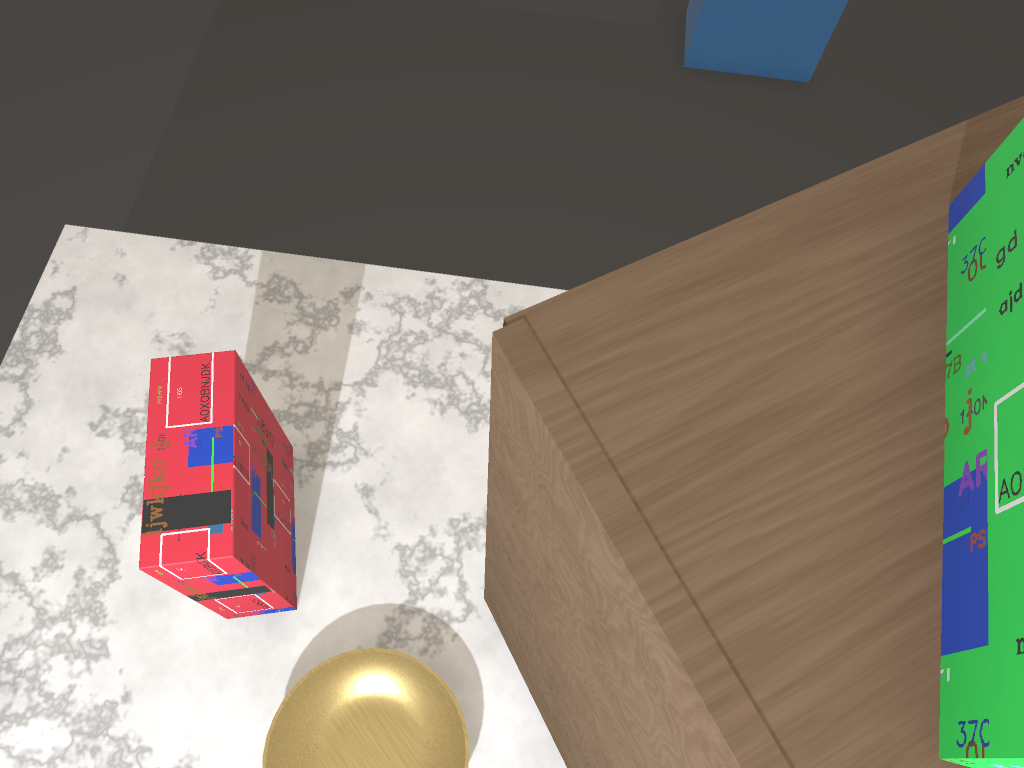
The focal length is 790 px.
> From the camera's point of view, is the surface at 442,542 or the box located at 217,488 farther away?
The surface at 442,542.
> From the camera's point of view, is the surface at 156,461 or the surface at 326,14 farther away?
The surface at 326,14.
> From the camera's point of view, is the surface at 194,593 or the surface at 422,99 farther away?
The surface at 422,99.
> How far off is the surface at 820,529 from whoever took this picture?
About 25.3 cm from the camera.
